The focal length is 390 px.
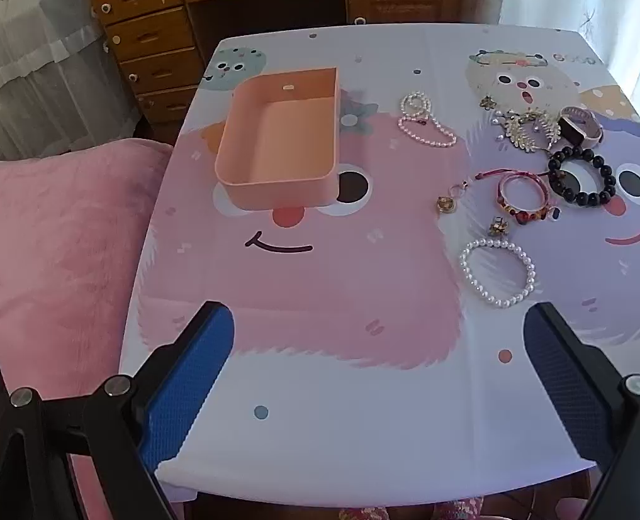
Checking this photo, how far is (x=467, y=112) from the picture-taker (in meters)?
0.44

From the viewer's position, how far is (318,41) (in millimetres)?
556

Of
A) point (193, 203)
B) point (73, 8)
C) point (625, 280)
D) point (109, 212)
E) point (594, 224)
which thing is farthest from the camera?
point (73, 8)

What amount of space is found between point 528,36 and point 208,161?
55.9cm

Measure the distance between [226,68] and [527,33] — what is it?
0.52m

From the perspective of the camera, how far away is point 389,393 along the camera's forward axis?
0.31 meters

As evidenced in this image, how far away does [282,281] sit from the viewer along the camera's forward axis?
14.72 inches

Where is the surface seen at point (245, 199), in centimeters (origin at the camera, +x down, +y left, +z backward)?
(-6.2, 8.0, -40.1)

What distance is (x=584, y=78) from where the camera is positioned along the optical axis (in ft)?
1.46

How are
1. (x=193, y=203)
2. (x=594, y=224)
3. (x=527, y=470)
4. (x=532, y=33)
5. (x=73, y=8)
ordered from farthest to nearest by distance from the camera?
(x=73, y=8)
(x=532, y=33)
(x=193, y=203)
(x=594, y=224)
(x=527, y=470)

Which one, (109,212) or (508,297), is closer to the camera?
(508,297)

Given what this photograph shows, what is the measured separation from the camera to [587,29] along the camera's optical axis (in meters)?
0.48

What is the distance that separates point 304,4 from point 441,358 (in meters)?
1.07

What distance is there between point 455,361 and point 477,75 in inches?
15.72

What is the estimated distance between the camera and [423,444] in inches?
11.32

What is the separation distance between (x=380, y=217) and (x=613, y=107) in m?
0.40

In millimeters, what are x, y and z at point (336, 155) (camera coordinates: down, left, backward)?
(-105, -16, -380)

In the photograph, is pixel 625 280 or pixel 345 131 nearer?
pixel 625 280

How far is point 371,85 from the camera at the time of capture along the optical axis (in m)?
0.49

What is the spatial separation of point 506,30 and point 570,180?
34.3cm

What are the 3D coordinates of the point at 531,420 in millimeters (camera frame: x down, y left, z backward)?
(148, -172, -277)

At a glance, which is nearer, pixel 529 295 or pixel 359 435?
pixel 359 435

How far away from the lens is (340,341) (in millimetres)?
340
